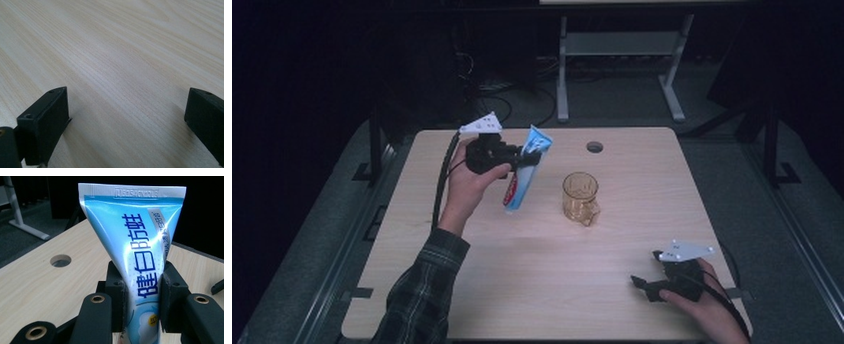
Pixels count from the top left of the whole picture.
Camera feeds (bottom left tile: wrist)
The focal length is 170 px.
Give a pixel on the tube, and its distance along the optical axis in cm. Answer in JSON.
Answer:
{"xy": [142, 268], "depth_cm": 8.2}

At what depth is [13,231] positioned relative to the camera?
1661 millimetres

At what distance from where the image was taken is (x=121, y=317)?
7.9 cm

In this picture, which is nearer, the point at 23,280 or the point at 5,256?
the point at 23,280

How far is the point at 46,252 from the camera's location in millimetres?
441

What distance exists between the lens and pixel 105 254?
45.7 centimetres

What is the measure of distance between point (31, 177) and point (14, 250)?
1050 millimetres

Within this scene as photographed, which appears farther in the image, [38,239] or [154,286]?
[38,239]

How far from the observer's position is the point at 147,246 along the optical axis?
8.5cm

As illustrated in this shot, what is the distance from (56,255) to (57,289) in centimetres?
11.5

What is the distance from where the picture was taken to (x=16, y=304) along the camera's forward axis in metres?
0.32

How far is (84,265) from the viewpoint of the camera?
1.367 ft

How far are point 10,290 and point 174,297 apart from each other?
356mm

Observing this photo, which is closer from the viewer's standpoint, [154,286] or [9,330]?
[154,286]

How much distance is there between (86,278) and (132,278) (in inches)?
12.29

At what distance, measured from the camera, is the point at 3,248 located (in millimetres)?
1465

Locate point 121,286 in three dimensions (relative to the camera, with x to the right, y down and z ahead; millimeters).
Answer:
(4, 12, 75)

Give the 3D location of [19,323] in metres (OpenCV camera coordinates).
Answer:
(-0.154, 0.106, 0.296)
